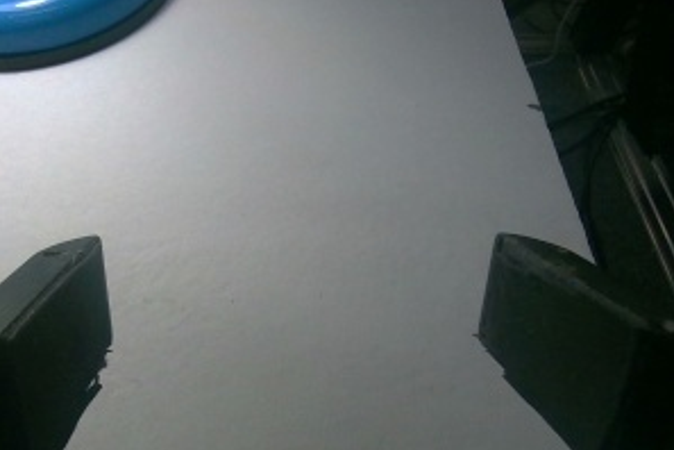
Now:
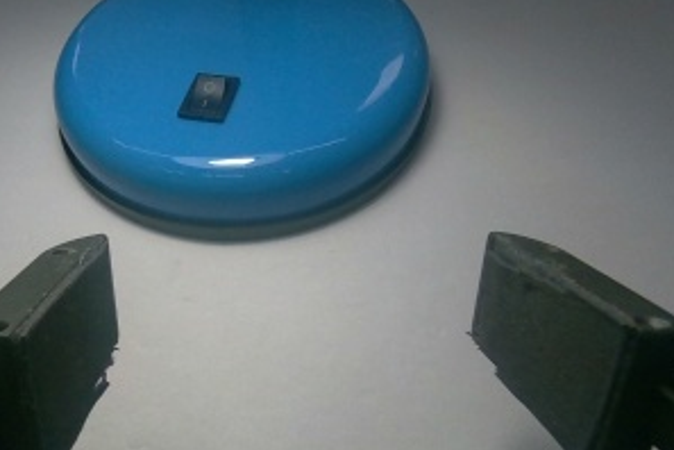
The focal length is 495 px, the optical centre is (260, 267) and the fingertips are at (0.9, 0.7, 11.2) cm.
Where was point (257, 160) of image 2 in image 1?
out of view
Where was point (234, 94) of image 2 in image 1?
out of view
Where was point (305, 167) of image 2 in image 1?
[78, 1]
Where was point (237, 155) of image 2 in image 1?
[32, 0]
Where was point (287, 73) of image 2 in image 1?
out of view
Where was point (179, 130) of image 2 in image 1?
out of view
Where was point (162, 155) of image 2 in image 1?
out of view
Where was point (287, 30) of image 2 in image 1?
out of view
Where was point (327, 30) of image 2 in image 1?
out of view
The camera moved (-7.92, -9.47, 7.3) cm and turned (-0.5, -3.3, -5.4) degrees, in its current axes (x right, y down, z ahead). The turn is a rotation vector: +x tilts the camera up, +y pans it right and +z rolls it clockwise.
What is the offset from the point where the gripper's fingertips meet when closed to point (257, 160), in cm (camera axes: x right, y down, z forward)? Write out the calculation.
Match in image 1: out of view, so can't triangulate
Depth by eye ≈ 15.1 cm
Right of the camera = (x - centre x) * depth / focal length = (257 - 260) * 15.1 / 495 = -0.1 cm
Down from the camera = (y - centre y) * depth / focal length = (160 - 267) * 15.1 / 495 = -3.3 cm
From the fingertips = (right, down, depth) - fingertips = (-0.1, -3.3, 15.1) - (0.9, 0.7, 11.2) = (-1.0, -4.0, 3.9) cm
Between the fingers? no
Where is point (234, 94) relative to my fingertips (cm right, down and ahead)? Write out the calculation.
Match in image 1: out of view, so can't triangulate
Depth by eye ≈ 16.3 cm
Right of the camera = (x - centre x) * depth / focal length = (234 - 260) * 16.3 / 495 = -0.9 cm
Down from the camera = (y - centre y) * depth / focal length = (94 - 267) * 16.3 / 495 = -5.7 cm
From the fingertips = (right, down, depth) - fingertips = (-0.9, -5.7, 16.3) - (0.9, 0.7, 11.2) = (-1.8, -6.4, 5.1) cm
Between the fingers? no
